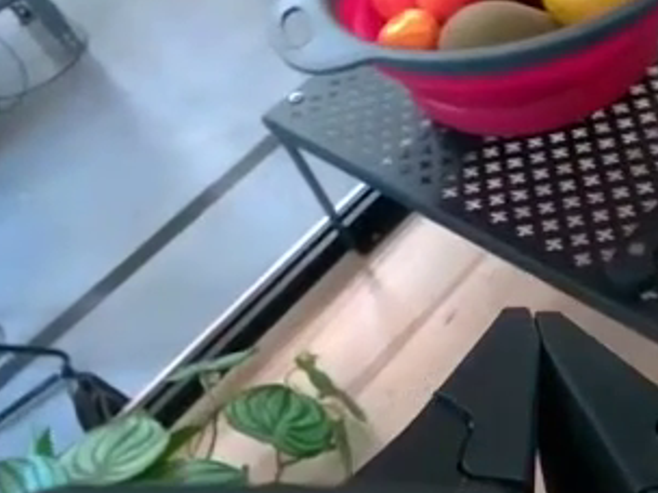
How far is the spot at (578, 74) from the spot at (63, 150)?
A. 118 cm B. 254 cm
B. 254 cm
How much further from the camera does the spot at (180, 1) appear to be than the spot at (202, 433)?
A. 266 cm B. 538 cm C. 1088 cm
A. 266 cm
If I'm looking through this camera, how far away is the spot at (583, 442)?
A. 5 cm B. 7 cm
B. 7 cm
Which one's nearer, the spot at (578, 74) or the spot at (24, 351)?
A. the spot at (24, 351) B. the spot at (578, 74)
B. the spot at (578, 74)
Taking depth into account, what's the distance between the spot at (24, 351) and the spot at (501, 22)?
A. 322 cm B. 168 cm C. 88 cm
B. 168 cm
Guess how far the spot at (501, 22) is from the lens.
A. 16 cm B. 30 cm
B. 30 cm
